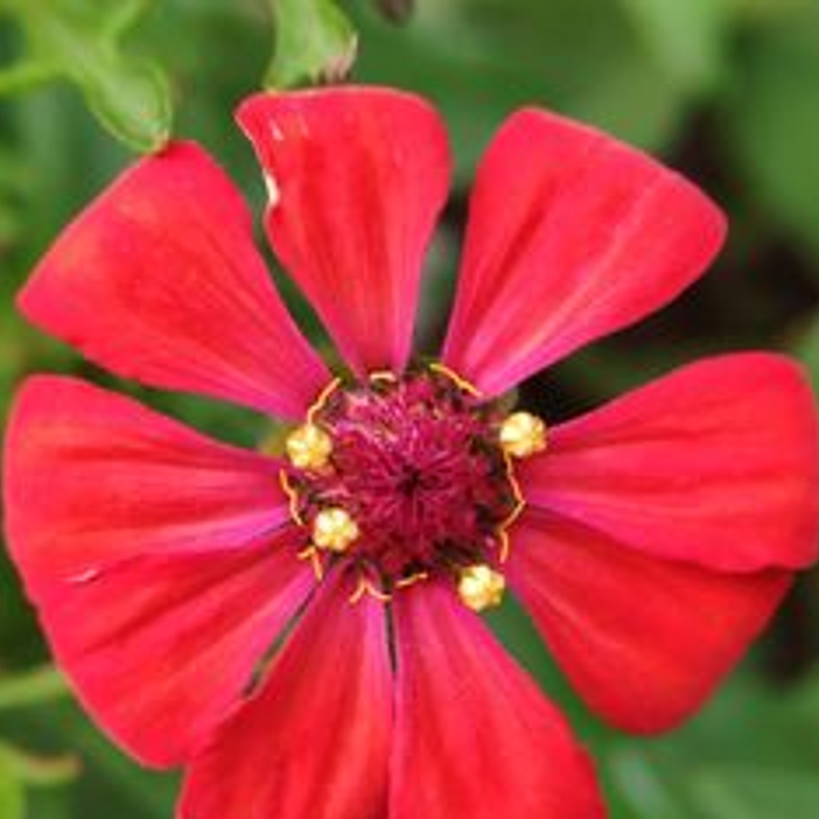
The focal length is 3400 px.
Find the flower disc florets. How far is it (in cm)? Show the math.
Pixel: (407, 474)
Opposite edges: (313, 407), (498, 540)
Size in the image = √((498 − 313)² + (540 − 407)²) = 228 px
Actual size ≈ 1.5 cm
Depth = focal length × actual size / size in the image = 3400 × 1.5 / 228 = 22.4 cm
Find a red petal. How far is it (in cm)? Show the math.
Pixel: (176, 288)
Opposite edges: (78, 218), (313, 397)
Size in the image = √((313 − 78)² + (397 − 218)²) = 295 px
Actual size ≈ 1.8 cm
Depth = focal length × actual size / size in the image = 3400 × 1.8 / 295 = 20.7 cm
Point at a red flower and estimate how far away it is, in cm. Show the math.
Pixel: (397, 488)
Opposite edges: (19, 299), (761, 621)
Size in the image = √((761 − 19)² + (621 − 299)²) = 809 px
Actual size ≈ 5.1 cm
Depth = focal length × actual size / size in the image = 3400 × 5.1 / 809 = 21.4 cm
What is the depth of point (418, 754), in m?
0.21
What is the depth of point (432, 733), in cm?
21.4
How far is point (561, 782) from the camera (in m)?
0.21
